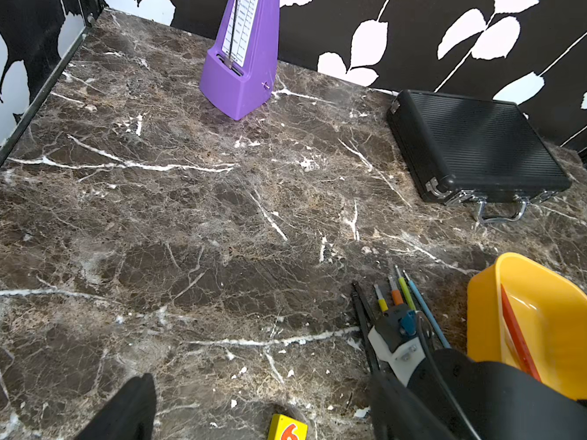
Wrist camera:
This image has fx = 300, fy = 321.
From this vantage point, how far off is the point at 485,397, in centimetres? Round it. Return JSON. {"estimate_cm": 15}
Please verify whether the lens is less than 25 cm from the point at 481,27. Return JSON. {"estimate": false}
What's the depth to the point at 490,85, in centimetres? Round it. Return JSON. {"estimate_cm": 69}
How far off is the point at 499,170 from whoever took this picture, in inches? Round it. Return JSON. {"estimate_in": 21}
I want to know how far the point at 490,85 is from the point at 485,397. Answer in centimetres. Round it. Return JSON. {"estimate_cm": 73}
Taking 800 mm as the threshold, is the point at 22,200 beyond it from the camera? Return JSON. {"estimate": false}
